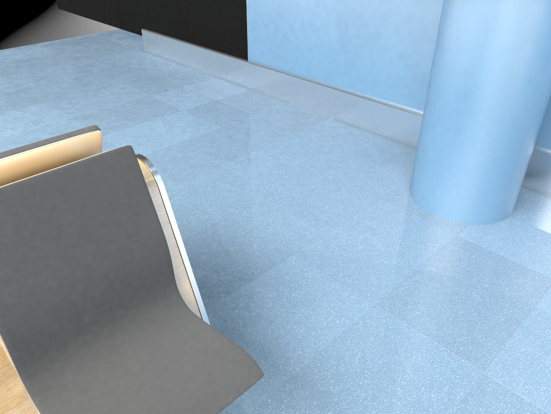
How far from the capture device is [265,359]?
183cm

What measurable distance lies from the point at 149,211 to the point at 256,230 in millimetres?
1175

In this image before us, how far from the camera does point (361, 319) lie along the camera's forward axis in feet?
6.60

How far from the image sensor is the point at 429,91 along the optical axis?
2508 mm

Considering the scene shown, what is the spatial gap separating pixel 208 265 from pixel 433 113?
1388mm

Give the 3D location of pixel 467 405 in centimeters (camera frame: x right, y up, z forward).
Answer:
(67, -69, 167)

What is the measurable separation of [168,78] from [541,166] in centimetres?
339

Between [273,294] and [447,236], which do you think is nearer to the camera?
[273,294]

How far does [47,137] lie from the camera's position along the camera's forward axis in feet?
11.6

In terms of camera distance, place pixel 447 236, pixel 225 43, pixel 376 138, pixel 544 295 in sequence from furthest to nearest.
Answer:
pixel 225 43
pixel 376 138
pixel 447 236
pixel 544 295

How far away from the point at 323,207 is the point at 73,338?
5.54 ft

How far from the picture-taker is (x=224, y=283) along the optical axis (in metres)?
2.20

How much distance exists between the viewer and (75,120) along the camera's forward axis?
380cm

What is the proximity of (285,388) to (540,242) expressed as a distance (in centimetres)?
159

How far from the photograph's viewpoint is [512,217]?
8.72 feet

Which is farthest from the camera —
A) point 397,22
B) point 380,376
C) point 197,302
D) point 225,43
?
point 225,43

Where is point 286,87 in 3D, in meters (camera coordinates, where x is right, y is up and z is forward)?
(0.09, 1.02, 4.10)

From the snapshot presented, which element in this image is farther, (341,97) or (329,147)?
(341,97)

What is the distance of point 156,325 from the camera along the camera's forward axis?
1.46 metres

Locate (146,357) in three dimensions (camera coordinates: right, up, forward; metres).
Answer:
(-0.37, -0.43, 1.36)

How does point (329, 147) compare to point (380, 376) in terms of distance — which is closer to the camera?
point (380, 376)

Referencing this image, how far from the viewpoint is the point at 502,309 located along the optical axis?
2061 mm

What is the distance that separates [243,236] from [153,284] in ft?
3.50
